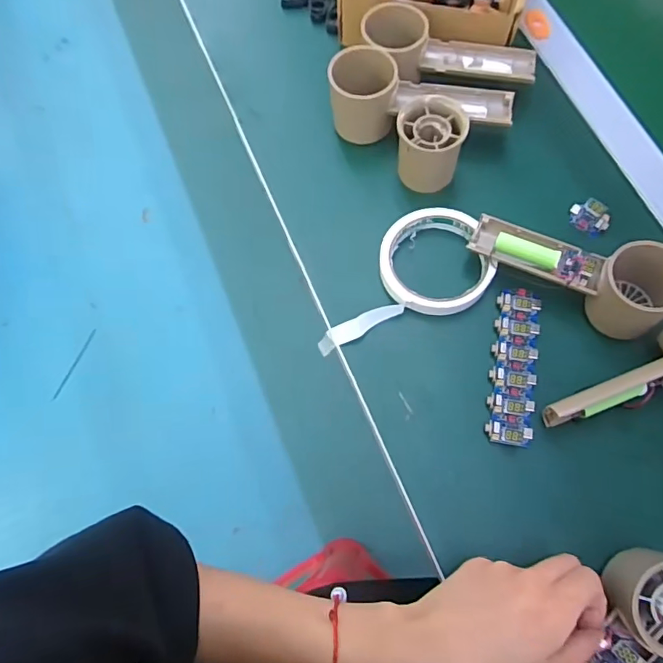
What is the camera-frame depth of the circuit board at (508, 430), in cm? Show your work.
Edges: (484, 428), (533, 433)
Real span across the line of sight: about 3.7 cm
Span in pixels = sqrt((533 - 484)^2 + (433 - 428)^2) = 49 px
Focal length: about 500 px
Depth = focal length * real span / span in pixels = 500 * 3.7 / 49 = 37.8 cm
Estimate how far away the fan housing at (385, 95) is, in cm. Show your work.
Edges: (331, 116), (514, 92)
Real span across the line of sight: about 16.2 cm
Span in pixels = sqrt((514 - 331)^2 + (116 - 92)^2) = 185 px
Depth = focal length * real span / span in pixels = 500 * 16.2 / 185 = 43.8 cm
